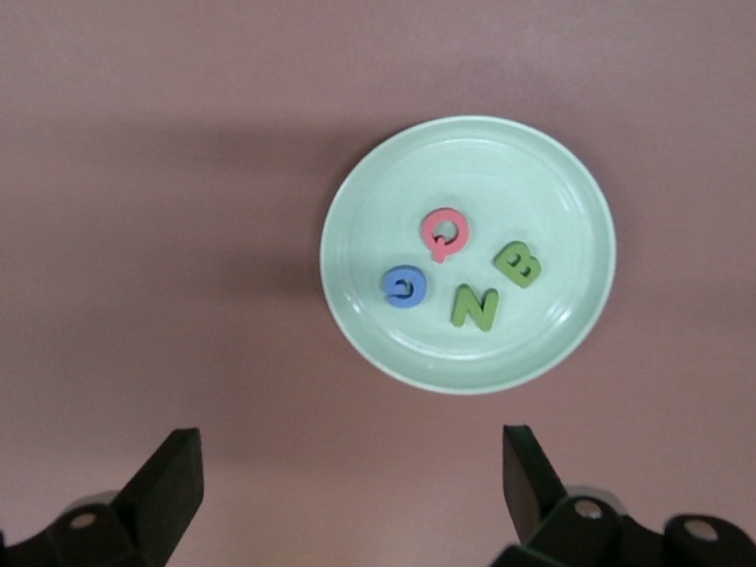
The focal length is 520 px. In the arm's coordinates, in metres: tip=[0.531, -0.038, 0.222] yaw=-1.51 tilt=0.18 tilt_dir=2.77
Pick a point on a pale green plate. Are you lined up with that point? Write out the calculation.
Pale green plate: at (519, 185)
Where the gripper would land: (390, 247)
Error right in the picture ≈ 0.088 m
Error up in the picture ≈ 0.045 m
Picture right, in the arm's axes = (cos(yaw), sin(yaw)) = (cos(-1.51), sin(-1.51)) = (0.061, -0.998)
Picture up, in the arm's axes = (-sin(yaw), cos(yaw)) = (0.998, 0.061)
Move = error right · picture right + error up · picture up = 0.088 · (0.061, -0.998) + 0.045 · (0.998, 0.061) = (0.050, -0.085) m
Goal = tip + move = (0.531, -0.038) + (0.050, -0.085) = (0.581, -0.123) m
Distance to move = √(0.050² + (-0.085)²) = 0.099 m
Lined up (within 0.02 m)? 0.099 ≥ 0.02, so no
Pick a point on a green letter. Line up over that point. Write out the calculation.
Green letter: at (483, 312)
Where the gripper would land: (390, 247)
Error right in the picture ≈ 0.066 m
Error up in the picture ≈ -0.047 m
Picture right, in the arm's axes = (cos(yaw), sin(yaw)) = (cos(-1.51), sin(-1.51)) = (0.061, -0.998)
Picture up, in the arm's axes = (-sin(yaw), cos(yaw)) = (0.998, 0.061)
Move = error right · picture right + error up · picture up = 0.066 · (0.061, -0.998) + (-0.047) · (0.998, 0.061) = (-0.043, -0.069) m
Goal = tip + move = (0.531, -0.038) + (-0.043, -0.069) = (0.488, -0.107) m
Distance to move = √((-0.043)² + (-0.069)²) = 0.081 m
Lined up to begin with (within 0.02 m)? 0.081 ≥ 0.02, so no
